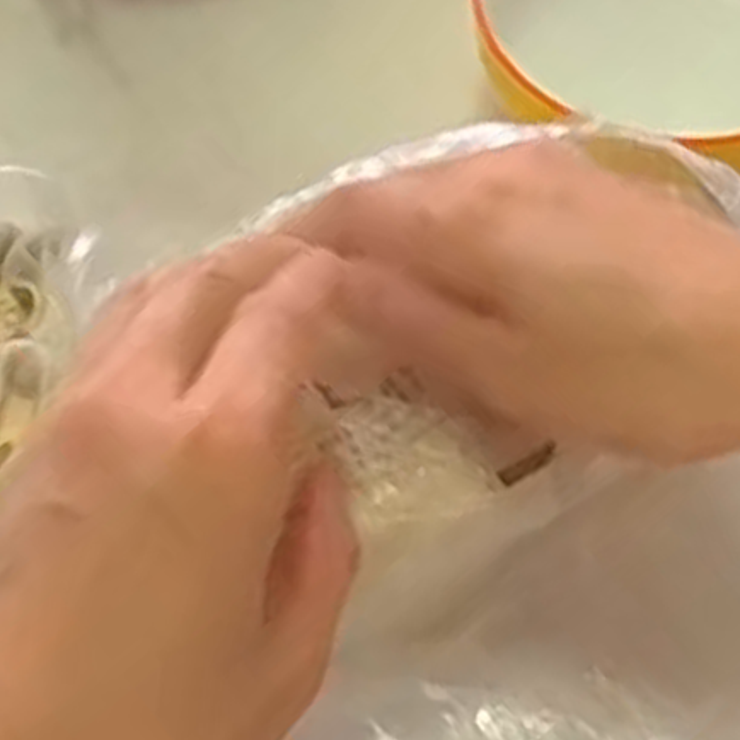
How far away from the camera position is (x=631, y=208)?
0.294 m

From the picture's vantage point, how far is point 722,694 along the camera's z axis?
379mm

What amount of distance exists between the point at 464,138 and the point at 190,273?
3.54 inches

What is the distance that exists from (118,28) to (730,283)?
0.292m

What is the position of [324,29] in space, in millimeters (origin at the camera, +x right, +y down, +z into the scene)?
(-17, -128, 496)

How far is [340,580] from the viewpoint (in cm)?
28.6

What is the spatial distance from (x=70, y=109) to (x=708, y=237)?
0.881 ft

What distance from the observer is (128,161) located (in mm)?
464

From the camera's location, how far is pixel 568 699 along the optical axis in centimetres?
38.1

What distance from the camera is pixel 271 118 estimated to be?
1.556 ft

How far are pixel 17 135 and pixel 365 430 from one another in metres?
0.207

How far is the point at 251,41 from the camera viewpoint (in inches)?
19.30

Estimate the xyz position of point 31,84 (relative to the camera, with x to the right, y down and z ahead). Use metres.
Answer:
(-0.124, -0.104, 0.479)

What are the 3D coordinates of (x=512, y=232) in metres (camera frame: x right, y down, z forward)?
(0.031, -0.030, 0.293)

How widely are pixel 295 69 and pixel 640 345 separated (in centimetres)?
24.4

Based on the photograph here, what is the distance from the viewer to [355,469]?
0.327 m

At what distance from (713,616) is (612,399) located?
121 mm

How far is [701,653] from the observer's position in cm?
38.0
